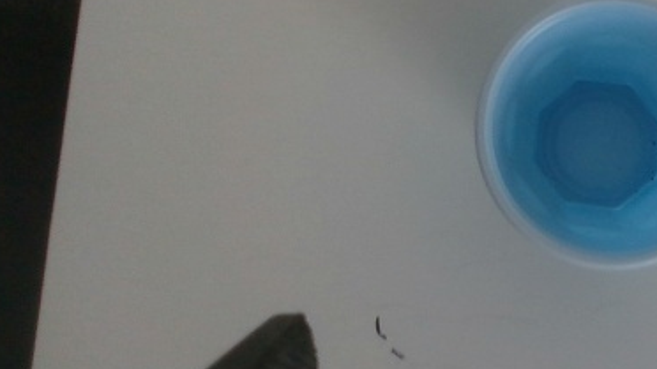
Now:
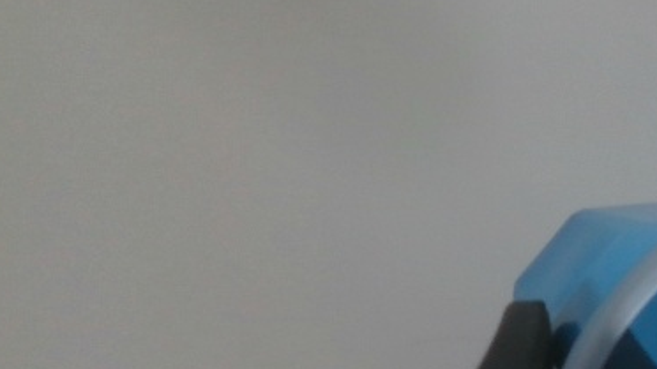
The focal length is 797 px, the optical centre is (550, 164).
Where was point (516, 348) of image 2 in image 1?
on the gripper
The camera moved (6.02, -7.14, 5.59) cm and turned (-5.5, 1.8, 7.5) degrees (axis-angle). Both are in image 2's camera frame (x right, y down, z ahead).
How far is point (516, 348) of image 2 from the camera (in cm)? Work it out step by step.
Same point in image 1: it moves with the camera, so can't triangulate
Depth ~ 9.9 cm
